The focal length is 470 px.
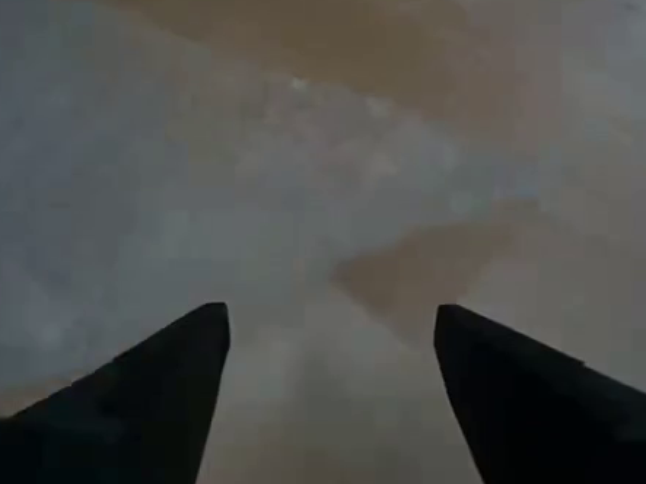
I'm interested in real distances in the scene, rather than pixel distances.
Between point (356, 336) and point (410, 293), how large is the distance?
0.065ft

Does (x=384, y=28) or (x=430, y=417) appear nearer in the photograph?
(x=430, y=417)

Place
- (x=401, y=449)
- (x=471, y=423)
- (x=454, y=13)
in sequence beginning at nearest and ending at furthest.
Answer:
(x=471, y=423)
(x=401, y=449)
(x=454, y=13)

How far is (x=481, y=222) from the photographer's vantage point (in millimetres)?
141

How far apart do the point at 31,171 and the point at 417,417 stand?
187 mm

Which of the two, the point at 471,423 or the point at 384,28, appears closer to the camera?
the point at 471,423

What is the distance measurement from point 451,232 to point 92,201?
137mm

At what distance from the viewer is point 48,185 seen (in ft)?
0.629

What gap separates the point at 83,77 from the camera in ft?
0.693

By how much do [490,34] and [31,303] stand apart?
0.632 feet

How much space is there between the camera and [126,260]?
0.168 m

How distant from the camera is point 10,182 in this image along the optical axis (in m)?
0.199

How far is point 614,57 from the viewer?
15.0cm

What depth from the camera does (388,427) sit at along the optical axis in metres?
0.127

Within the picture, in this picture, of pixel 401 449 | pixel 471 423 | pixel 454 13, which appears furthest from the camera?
pixel 454 13

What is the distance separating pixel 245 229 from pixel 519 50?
4.22 inches

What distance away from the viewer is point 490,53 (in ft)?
0.528

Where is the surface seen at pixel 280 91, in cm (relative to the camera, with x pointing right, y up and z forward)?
(-1.6, 5.7, 17.8)

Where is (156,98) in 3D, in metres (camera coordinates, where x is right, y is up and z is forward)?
(-0.070, 0.061, 0.193)

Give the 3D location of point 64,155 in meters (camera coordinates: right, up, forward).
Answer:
(-0.112, 0.038, 0.196)

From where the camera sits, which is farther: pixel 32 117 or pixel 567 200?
pixel 32 117

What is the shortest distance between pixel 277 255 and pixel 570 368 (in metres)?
0.094

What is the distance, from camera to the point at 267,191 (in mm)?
163
